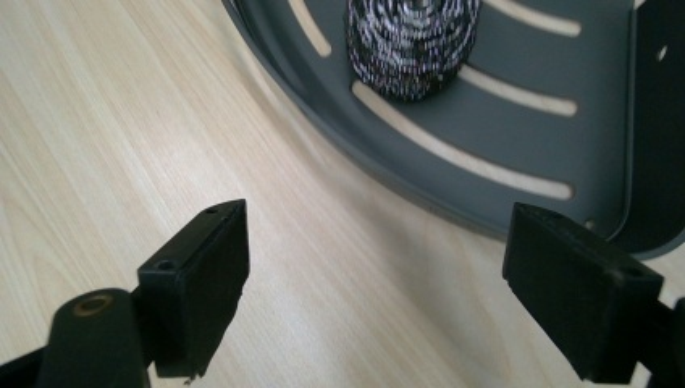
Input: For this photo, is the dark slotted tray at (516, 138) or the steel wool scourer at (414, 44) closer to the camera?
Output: Pretty sure it's the steel wool scourer.
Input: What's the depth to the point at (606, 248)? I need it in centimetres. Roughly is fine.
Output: The point at (606, 248) sits about 7 centimetres away.
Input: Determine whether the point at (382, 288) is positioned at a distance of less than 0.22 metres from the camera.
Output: Yes.
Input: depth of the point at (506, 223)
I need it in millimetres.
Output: 167 millimetres or so.
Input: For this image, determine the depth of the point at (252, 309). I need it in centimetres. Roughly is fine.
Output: It's 18 centimetres away.
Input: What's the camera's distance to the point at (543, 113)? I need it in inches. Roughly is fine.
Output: I'd estimate 7 inches.
